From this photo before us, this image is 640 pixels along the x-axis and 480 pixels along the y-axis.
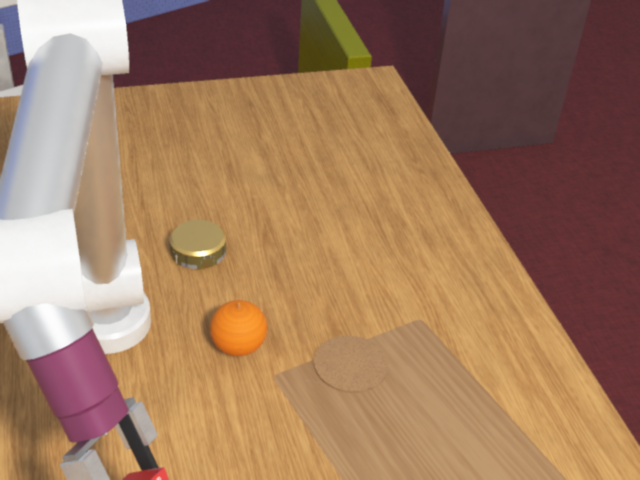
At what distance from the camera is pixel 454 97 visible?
2.94m

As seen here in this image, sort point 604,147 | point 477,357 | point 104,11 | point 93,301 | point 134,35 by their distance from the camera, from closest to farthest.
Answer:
point 104,11 < point 93,301 < point 477,357 < point 604,147 < point 134,35

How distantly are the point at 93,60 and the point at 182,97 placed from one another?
0.89m

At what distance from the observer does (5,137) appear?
1.59 metres

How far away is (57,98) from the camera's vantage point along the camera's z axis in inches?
31.75

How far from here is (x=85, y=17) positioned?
0.84m

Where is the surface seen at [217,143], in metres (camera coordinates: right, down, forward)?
(-0.183, -0.173, 1.616)

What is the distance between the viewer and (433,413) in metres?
1.17

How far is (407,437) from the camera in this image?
1136 mm

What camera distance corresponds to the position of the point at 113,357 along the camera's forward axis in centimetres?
121.0

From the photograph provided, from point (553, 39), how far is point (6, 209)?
2.45 meters

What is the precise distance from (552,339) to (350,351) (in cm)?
29.3

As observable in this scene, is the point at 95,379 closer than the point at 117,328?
Yes

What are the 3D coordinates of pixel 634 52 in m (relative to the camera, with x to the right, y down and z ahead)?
(1.310, -0.781, 3.763)

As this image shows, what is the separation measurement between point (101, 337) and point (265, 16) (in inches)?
111.66

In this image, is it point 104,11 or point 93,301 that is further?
point 93,301

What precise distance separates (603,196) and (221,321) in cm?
207.9

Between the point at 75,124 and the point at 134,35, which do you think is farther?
the point at 134,35

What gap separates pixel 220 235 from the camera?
1365mm

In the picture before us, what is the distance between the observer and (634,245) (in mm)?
2771

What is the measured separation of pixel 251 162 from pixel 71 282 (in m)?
0.86

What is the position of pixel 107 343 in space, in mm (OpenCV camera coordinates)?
(-282, 137, 1197)

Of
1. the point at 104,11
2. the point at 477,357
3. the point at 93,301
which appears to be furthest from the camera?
the point at 477,357
